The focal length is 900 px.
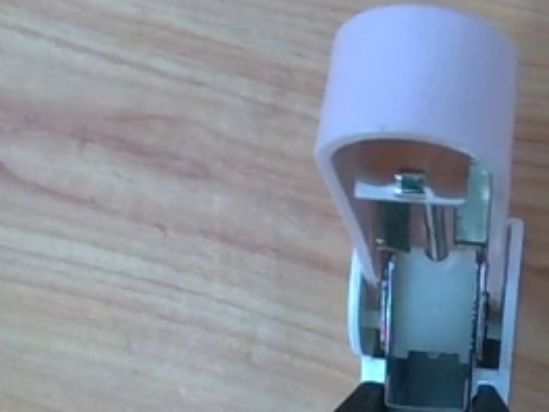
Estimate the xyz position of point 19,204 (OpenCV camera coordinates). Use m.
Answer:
(-0.048, 0.000, 0.189)

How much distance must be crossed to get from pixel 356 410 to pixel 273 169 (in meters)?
0.06

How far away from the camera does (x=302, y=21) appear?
6.59 inches

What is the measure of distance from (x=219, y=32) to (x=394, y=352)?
0.07 m

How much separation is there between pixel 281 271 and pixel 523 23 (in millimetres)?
64

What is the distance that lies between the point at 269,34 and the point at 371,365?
0.06 metres

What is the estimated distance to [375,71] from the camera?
99mm

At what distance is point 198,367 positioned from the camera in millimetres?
183

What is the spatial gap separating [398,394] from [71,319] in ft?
0.25

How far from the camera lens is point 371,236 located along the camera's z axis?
128 mm

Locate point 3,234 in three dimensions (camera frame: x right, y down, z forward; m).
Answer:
(-0.052, 0.006, 0.191)

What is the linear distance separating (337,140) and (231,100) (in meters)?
0.07

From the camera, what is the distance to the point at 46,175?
7.35 inches

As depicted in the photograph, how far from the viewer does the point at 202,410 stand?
0.18m

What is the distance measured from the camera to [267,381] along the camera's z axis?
17.8cm

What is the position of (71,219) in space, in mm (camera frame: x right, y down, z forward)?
(-38, 3, 187)

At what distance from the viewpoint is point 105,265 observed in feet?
0.61

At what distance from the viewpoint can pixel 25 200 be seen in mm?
189
